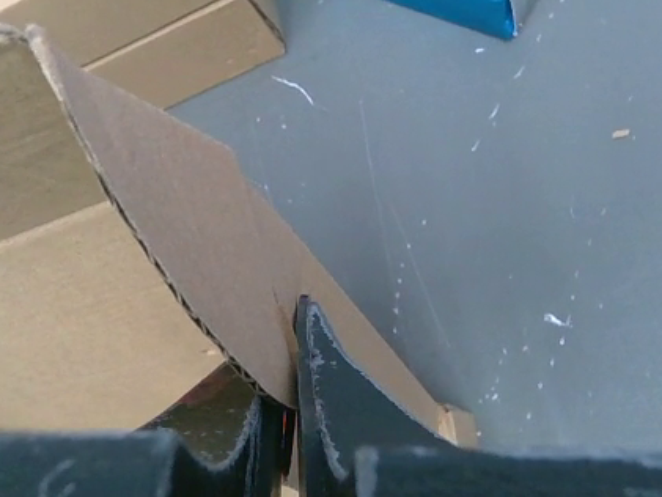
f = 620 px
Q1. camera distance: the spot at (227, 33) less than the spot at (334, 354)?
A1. nope

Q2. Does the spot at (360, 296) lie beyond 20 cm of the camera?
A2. yep

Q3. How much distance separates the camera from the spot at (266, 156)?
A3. 40.3 cm

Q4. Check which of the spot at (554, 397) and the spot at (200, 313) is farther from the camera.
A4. the spot at (554, 397)

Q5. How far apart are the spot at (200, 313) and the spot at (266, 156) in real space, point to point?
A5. 31.8 cm

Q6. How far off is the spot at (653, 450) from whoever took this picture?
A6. 28.8 cm

